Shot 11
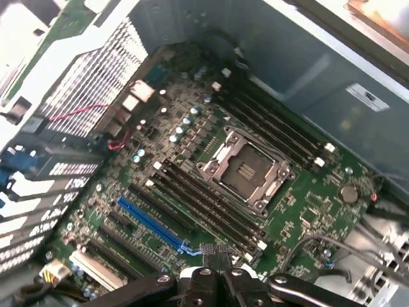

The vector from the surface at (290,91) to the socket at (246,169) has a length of 10.1 cm.
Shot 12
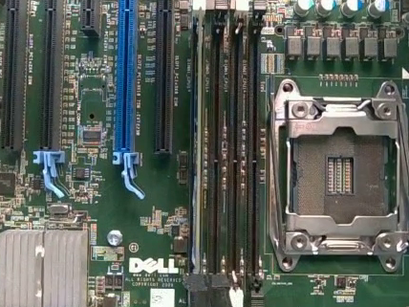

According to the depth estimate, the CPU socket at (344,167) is 20.7 cm from the camera.
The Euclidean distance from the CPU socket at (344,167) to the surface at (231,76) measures 7.9 cm.
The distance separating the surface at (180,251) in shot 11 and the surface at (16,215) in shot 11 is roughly 16.2 cm.
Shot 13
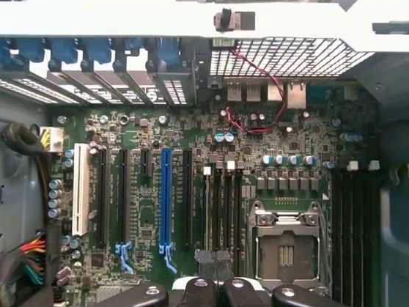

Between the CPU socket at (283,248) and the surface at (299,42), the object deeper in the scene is the CPU socket at (283,248).
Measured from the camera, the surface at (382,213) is 28.3 cm away.
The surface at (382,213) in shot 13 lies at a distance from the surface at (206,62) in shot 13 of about 22.5 cm.
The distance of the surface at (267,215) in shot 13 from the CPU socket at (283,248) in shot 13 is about 3.5 cm.
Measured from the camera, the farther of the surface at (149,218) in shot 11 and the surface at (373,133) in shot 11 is the surface at (149,218) in shot 11.
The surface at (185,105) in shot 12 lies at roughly 20.7 cm from the camera.
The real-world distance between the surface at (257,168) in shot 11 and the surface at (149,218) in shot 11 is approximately 14.0 cm.
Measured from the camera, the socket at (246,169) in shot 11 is 30.3 cm away.
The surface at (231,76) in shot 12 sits 20.6 cm from the camera.
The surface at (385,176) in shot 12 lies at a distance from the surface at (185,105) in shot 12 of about 11.5 cm.
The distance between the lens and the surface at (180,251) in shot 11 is 28.5 cm.
